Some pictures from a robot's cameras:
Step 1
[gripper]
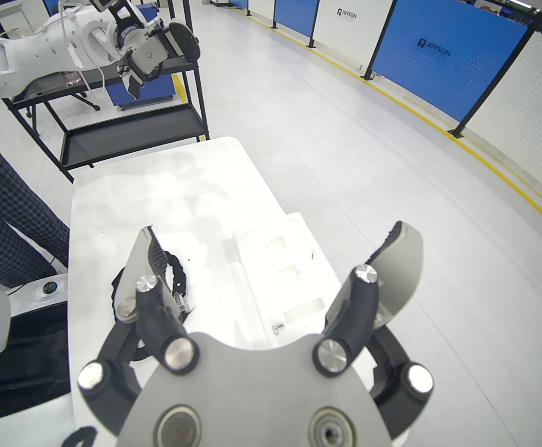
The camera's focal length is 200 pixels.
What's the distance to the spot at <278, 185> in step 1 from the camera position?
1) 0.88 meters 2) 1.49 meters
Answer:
2
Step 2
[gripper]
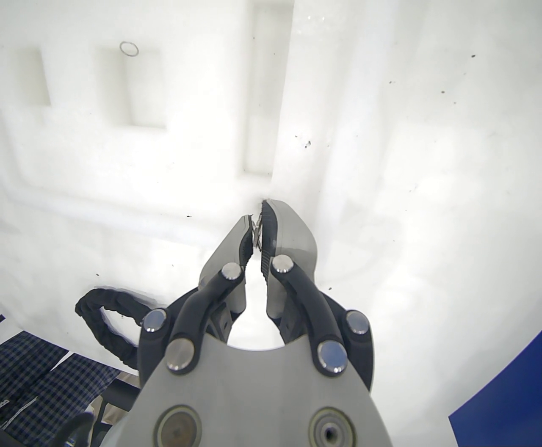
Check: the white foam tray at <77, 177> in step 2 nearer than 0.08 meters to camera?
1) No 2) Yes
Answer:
1
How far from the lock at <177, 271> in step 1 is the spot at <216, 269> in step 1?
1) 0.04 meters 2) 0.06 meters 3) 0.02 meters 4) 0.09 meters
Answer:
4
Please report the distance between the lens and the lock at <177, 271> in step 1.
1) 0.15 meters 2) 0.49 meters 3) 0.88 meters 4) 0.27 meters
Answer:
2
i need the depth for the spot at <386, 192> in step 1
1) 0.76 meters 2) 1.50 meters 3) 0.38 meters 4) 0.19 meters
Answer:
2
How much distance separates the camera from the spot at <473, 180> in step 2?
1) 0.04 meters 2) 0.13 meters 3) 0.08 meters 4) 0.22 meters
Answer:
2
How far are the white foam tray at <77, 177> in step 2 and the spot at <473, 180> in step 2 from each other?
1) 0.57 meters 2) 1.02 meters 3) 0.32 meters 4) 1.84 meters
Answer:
3
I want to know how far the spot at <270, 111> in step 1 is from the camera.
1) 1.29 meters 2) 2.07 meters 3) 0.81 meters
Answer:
2
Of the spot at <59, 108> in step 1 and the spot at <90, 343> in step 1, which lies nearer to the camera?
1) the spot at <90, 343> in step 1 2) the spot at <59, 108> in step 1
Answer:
1
